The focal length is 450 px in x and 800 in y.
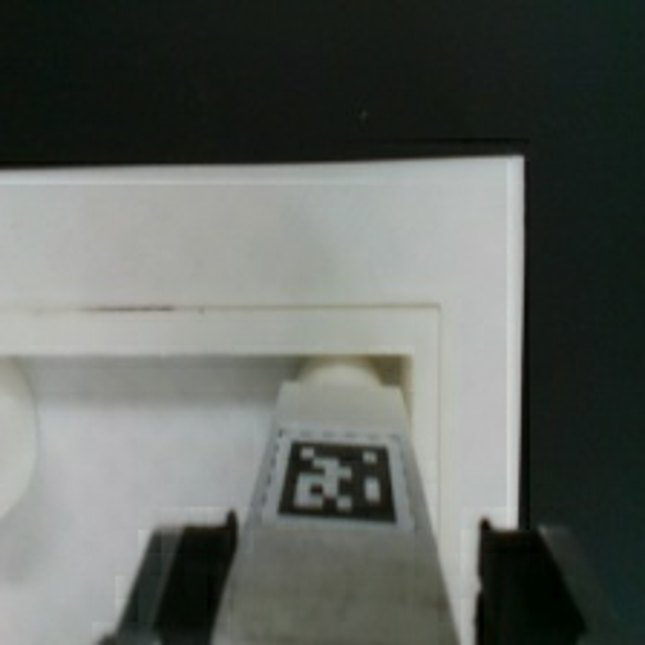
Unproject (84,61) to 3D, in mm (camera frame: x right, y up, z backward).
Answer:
(-75, 45, -142)

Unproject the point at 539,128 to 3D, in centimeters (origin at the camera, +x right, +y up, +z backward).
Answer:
(6.5, 3.3, -14.0)

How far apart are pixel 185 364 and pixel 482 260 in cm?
9.2

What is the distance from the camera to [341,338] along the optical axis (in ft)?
0.390

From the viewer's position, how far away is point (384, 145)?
0.141m

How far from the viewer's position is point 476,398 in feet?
0.390

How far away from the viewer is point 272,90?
0.141m

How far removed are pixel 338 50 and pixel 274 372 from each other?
0.060 metres

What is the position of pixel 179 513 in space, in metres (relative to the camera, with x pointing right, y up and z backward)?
(-0.049, -0.037, -0.151)

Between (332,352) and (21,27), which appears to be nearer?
(332,352)

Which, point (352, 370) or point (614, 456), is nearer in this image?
point (352, 370)

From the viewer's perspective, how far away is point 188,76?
142mm

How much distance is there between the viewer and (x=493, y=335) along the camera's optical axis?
0.118 meters

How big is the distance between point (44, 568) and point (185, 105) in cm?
10.0

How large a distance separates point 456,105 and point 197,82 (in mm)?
80

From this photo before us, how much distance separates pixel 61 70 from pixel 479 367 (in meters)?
0.135

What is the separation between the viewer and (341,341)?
11.9 centimetres

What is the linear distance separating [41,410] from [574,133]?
0.176 metres

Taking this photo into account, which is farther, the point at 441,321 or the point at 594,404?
the point at 594,404

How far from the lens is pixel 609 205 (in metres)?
0.141

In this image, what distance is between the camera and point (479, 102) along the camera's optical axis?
140 mm
